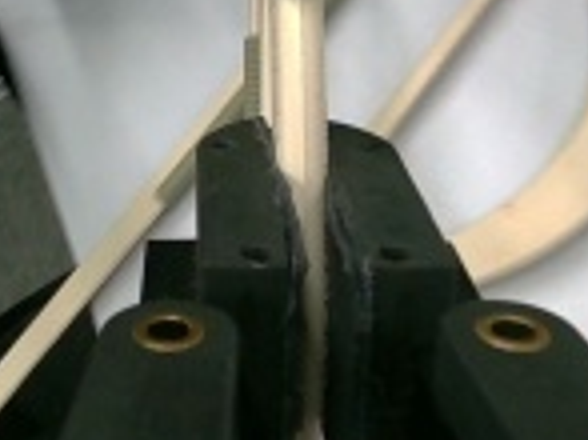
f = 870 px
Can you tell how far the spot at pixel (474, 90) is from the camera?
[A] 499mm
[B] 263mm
[B] 263mm
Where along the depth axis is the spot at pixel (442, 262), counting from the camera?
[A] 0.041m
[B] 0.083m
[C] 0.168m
[B] 0.083m
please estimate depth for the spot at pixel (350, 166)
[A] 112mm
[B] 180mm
[A] 112mm
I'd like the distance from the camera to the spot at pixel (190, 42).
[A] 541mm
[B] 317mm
[B] 317mm
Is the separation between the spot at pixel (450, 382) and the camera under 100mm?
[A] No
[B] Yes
[B] Yes
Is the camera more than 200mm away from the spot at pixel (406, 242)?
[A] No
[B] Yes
[A] No
